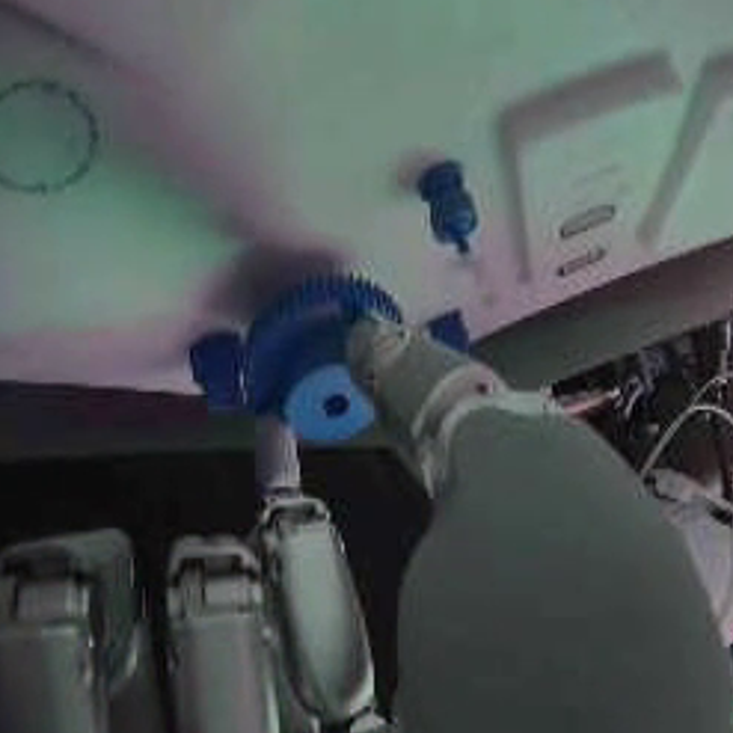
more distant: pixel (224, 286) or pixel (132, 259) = pixel (224, 286)
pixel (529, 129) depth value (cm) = 10.6
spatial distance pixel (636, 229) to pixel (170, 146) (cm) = 19.6
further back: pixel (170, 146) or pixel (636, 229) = pixel (636, 229)
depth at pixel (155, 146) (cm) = 7.9
